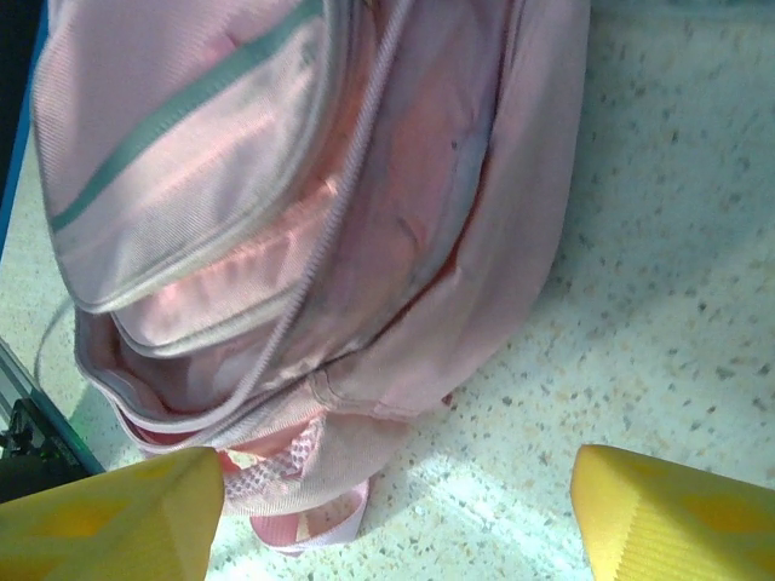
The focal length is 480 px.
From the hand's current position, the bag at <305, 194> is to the left.
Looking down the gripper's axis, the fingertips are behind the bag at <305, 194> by 0.080 m.
